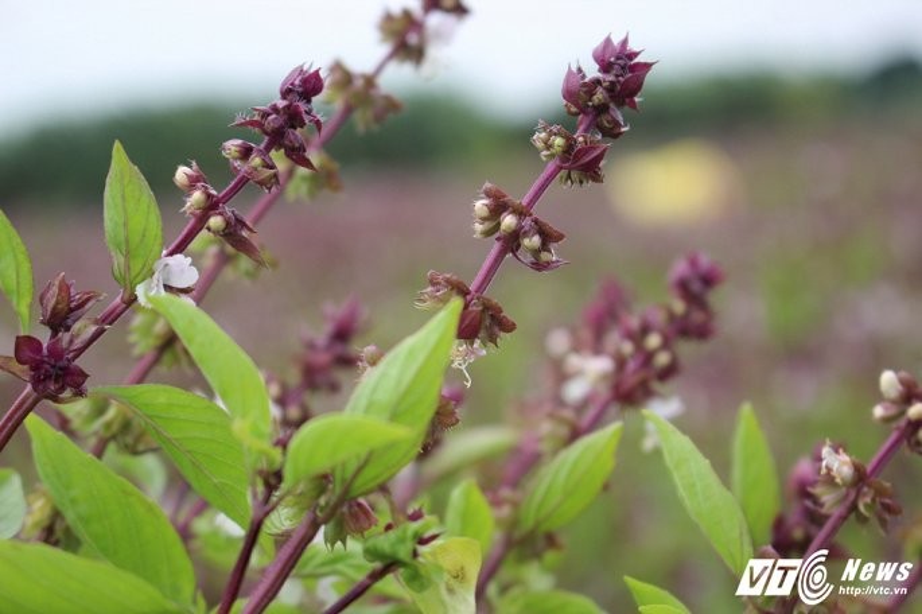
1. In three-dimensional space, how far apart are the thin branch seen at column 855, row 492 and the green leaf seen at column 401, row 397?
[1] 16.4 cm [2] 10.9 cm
2
